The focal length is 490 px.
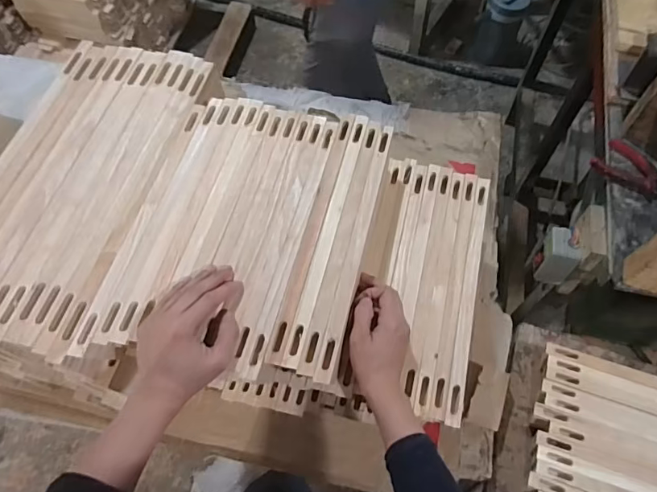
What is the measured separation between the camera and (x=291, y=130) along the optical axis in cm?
69.8

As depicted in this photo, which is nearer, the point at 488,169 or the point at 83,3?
the point at 488,169

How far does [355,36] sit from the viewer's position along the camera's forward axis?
4.265 ft

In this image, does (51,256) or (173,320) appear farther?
(51,256)

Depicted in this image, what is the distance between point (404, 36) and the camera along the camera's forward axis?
87.44 inches

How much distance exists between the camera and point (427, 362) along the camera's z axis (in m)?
0.61

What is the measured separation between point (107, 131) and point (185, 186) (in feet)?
0.51

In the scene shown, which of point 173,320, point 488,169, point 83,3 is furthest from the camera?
point 83,3

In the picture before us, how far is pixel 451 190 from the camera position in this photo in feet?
2.42

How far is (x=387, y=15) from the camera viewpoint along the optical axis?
2.15 metres

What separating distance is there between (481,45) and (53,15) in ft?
5.44

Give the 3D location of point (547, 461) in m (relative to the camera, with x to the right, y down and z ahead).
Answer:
(0.313, 0.308, 0.669)

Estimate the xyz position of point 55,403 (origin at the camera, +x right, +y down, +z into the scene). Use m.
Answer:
(-0.405, 0.235, 0.763)

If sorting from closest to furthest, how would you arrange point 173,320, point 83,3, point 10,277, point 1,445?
1. point 173,320
2. point 10,277
3. point 1,445
4. point 83,3

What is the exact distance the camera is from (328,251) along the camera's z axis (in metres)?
0.60

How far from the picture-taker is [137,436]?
0.47 meters

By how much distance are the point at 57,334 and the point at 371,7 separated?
1.09 m

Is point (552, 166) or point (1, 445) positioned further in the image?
point (552, 166)

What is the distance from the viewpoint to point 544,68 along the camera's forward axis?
2.17m

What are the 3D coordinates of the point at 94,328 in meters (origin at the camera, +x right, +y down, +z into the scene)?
(-0.261, 0.093, 0.571)

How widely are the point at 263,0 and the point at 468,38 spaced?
1052 millimetres

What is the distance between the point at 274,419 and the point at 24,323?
35.0cm

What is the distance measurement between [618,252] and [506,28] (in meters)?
1.55
